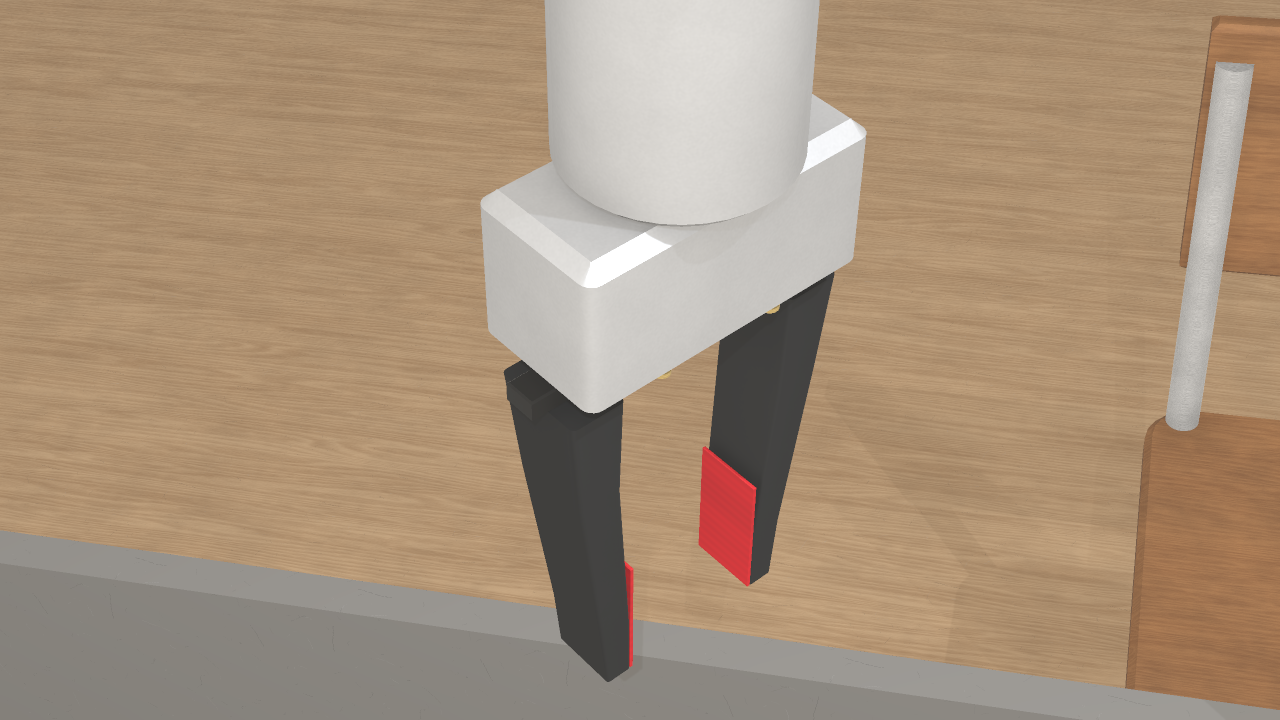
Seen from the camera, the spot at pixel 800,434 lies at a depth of 2.4 m.
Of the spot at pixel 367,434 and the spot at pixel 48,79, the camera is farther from the spot at pixel 48,79.
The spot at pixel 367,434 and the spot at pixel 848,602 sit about 0.7 m from each other.
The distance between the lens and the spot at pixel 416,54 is 3.2 m.
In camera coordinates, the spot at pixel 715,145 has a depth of 0.4 m.
